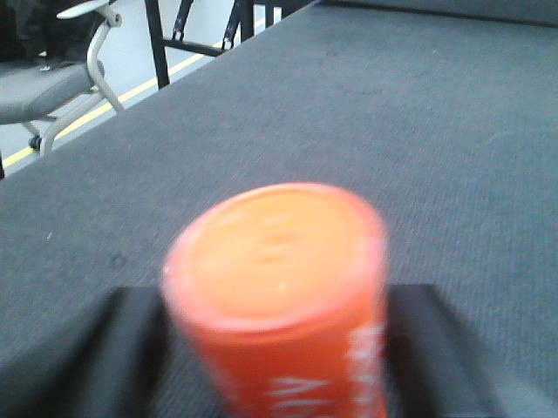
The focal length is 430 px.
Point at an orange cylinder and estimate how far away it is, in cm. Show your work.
Position in the image: (274, 285)
Endpoints: (166, 300), (384, 300)
Apparent span = 384 - 166 = 218 px
True span ≈ 5.1 cm
Distance from the camera = focal length · true span / apparent span = 430 · 5.1 / 218 = 10.1 cm
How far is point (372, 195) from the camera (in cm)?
22.6
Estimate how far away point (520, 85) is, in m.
0.344
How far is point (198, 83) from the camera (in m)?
0.342
